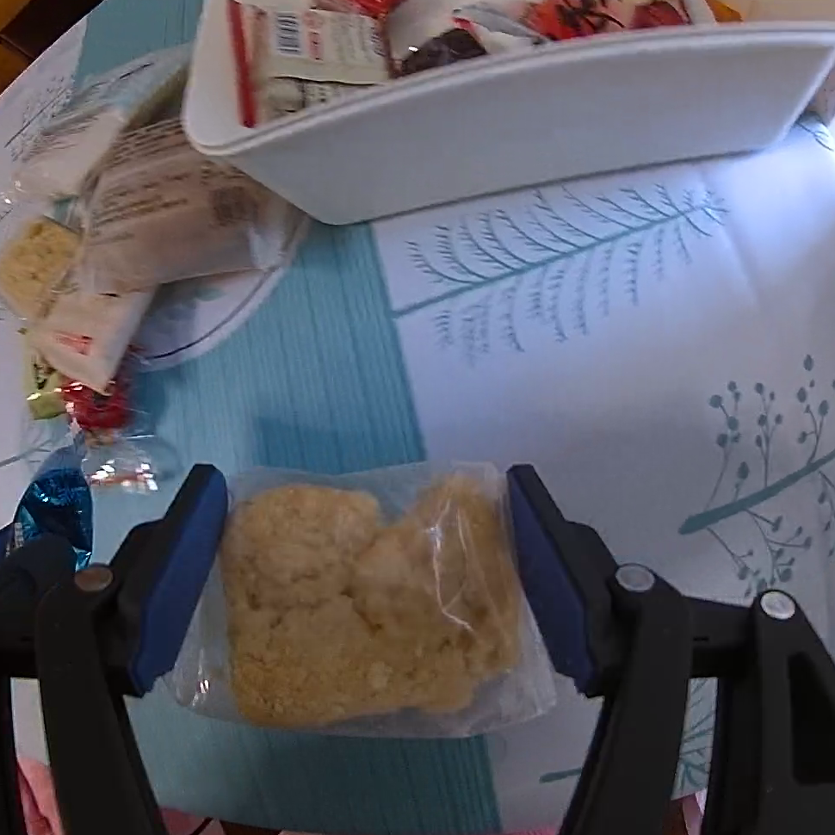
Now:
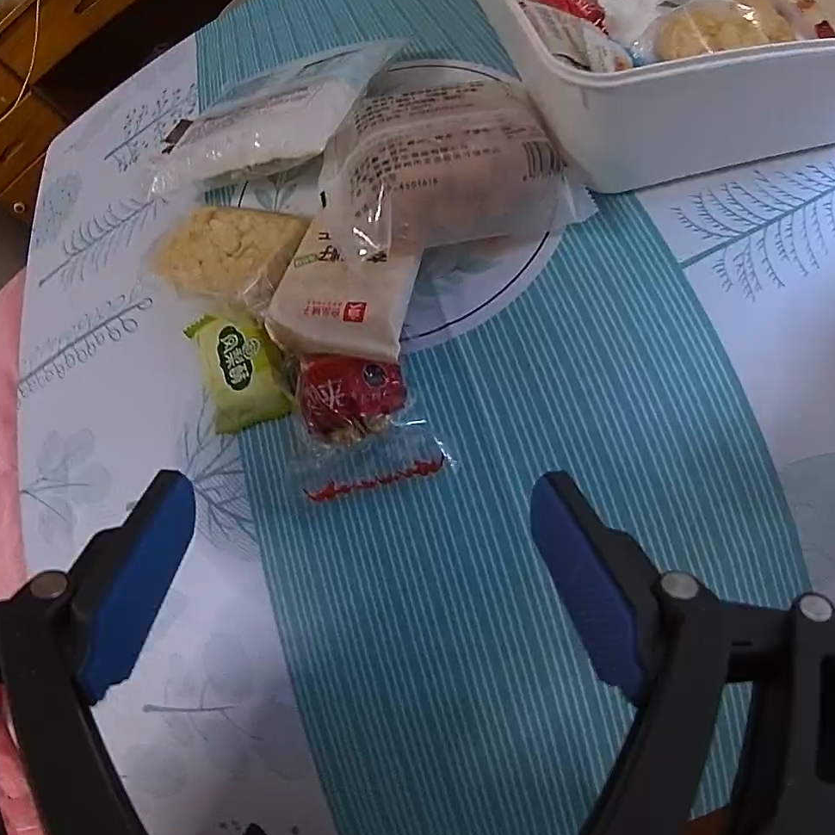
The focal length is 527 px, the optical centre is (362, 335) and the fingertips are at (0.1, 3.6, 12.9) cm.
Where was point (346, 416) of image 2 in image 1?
[84, 428]
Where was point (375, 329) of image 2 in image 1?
[93, 362]
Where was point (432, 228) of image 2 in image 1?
[141, 273]
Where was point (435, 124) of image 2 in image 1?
[149, 170]
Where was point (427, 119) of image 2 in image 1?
[147, 163]
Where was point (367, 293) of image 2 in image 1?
[95, 327]
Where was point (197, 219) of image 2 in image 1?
[28, 233]
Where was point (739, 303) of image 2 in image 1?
[451, 367]
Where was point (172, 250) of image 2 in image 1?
[4, 264]
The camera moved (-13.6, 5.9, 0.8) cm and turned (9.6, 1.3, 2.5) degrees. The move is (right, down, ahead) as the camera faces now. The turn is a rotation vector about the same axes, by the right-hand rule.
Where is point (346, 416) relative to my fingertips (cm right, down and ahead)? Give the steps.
Same point in image 1: (84, 428)
Lens distortion: too large to triangulate
Depth: about 21.4 cm
Right of the camera = (x - centre x) * depth / focal length = (346 - 362) * 21.4 / 527 = -0.6 cm
Down from the camera = (y - centre y) * depth / focal length = (416 - 335) * 21.4 / 527 = 3.3 cm
From the fingertips = (right, down, depth) - fingertips = (-0.6, 3.3, 21.4) - (0.1, 3.6, 12.9) = (-0.7, -0.3, 8.5) cm
Is that point where the fingertips would close? no
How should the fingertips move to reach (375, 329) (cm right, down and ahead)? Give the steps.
Same point in image 1: (93, 362)
Lens distortion: too large to triangulate
Depth: about 20.9 cm
Right of the camera = (x - centre x) * depth / focal length = (375 - 362) * 20.9 / 527 = 0.5 cm
Down from the camera = (y - centre y) * depth / focal length = (329 - 335) * 20.9 / 527 = -0.2 cm
From the fingertips = (right, down, depth) - fingertips = (0.5, -0.2, 20.9) - (0.1, 3.6, 12.9) = (0.4, -3.8, 8.0) cm
Is that point where the fingertips would close? no
